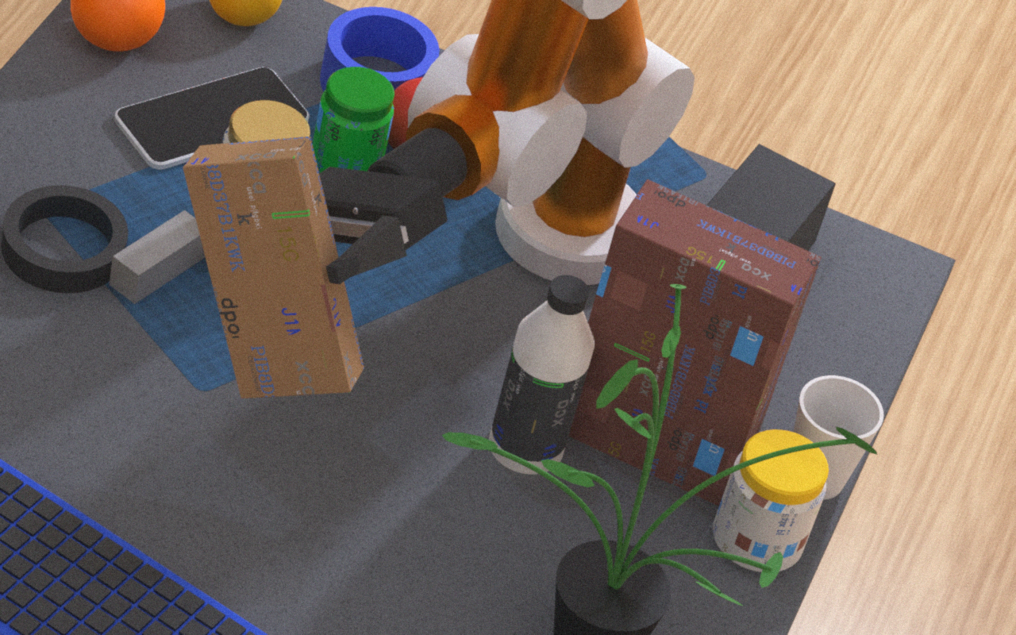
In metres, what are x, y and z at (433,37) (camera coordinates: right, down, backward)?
(-0.065, -0.246, -2.702)

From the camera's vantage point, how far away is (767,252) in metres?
2.310

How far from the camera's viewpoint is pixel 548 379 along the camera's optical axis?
92.42 inches

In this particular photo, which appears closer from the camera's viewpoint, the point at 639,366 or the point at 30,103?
the point at 639,366

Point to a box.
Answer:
[716, 341]

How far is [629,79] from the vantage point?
243.7cm

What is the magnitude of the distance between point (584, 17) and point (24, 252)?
1.641 ft

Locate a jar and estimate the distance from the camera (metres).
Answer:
[353,119], 2.542 metres

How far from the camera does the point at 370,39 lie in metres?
2.728

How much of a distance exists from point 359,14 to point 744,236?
53.6cm

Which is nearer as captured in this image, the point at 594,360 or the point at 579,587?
the point at 579,587

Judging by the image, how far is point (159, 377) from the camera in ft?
7.951

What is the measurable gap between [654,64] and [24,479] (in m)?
0.598

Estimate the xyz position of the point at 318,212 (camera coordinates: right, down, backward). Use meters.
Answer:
(-0.135, -0.075, -2.189)

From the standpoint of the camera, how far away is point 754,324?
2303mm

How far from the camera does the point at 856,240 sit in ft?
8.822

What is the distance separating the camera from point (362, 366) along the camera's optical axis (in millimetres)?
2257

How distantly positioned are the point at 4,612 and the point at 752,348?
0.588m
